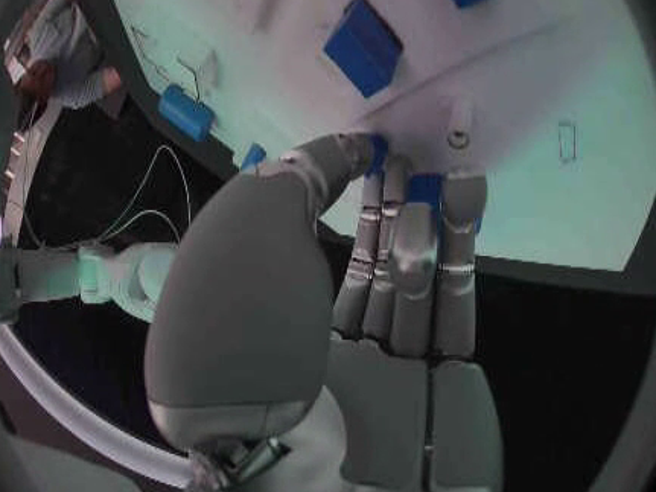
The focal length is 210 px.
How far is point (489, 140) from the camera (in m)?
0.075
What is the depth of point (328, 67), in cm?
8.9
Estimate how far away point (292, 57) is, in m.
0.094
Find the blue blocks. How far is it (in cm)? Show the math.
Position in the image: (364, 46)
Opposite edges: (340, 19), (394, 80)
Span in the image = √((394 − 340)² + (80 − 19)²) = 81 px
Actual span ≈ 2.2 cm
Distance = focal length × actual span ÷ span in the image = 210 × 2.2 ÷ 81 = 5.7 cm
